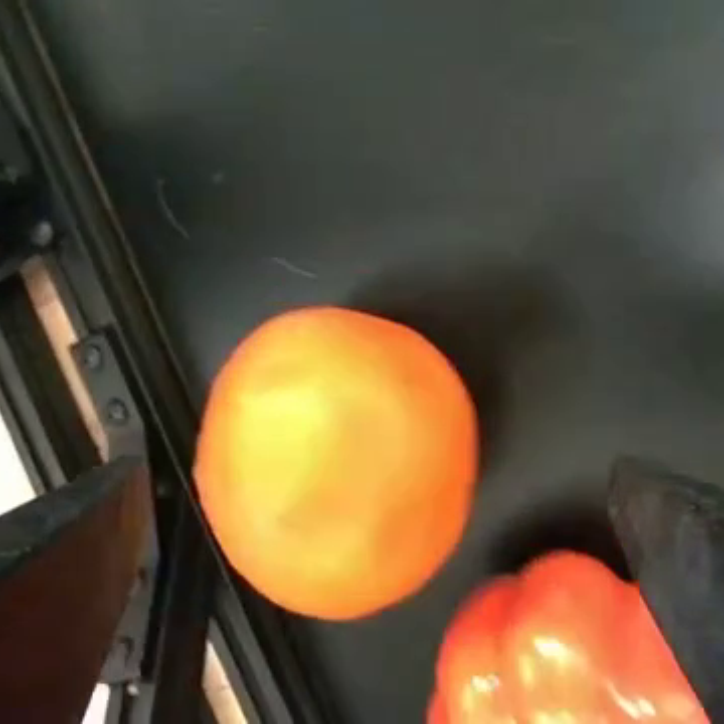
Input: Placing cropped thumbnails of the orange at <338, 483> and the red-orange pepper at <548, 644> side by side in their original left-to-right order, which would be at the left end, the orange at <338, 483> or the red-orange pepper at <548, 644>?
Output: The orange
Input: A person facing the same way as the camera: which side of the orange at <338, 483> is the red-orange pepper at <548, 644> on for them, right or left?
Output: Right
